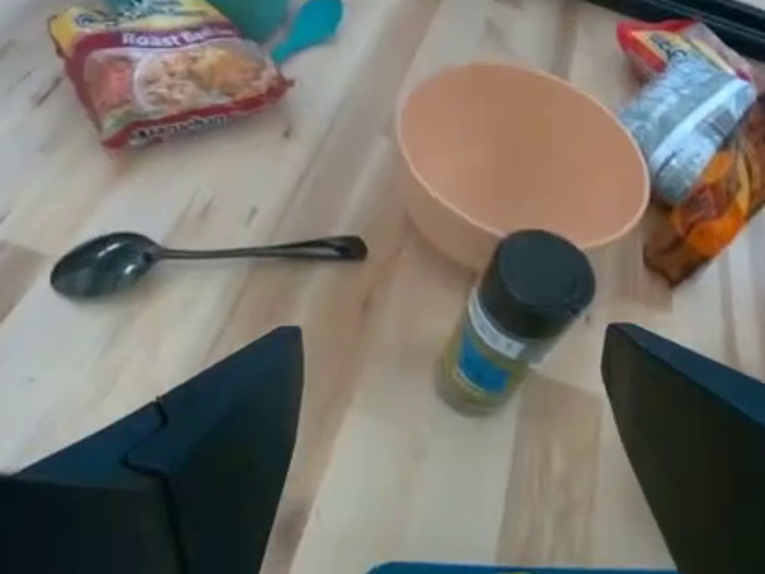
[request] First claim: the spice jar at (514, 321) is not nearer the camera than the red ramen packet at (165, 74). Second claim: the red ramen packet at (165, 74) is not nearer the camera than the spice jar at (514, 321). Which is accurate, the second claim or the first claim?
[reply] The second claim.
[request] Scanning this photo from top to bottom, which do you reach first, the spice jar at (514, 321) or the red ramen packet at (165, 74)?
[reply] The red ramen packet.
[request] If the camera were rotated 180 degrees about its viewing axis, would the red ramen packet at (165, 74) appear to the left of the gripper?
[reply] No.
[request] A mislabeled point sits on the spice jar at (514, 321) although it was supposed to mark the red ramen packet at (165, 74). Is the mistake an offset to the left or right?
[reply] Right.
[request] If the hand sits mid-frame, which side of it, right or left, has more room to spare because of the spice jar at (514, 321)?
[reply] Left.
